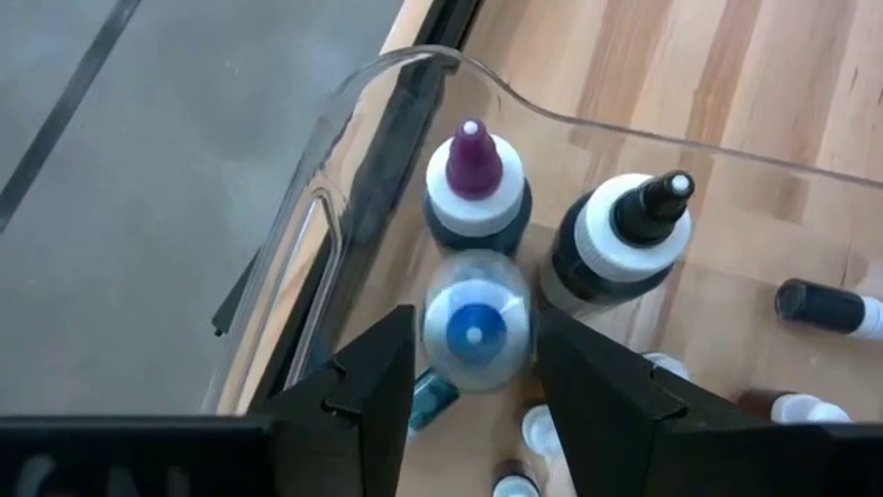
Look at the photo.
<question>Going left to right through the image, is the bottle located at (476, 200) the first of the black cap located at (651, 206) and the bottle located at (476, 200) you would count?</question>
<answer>Yes</answer>
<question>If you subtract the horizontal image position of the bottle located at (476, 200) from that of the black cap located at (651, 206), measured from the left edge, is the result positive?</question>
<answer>Yes</answer>
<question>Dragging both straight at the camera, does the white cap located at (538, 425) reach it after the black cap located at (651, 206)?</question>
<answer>Yes</answer>
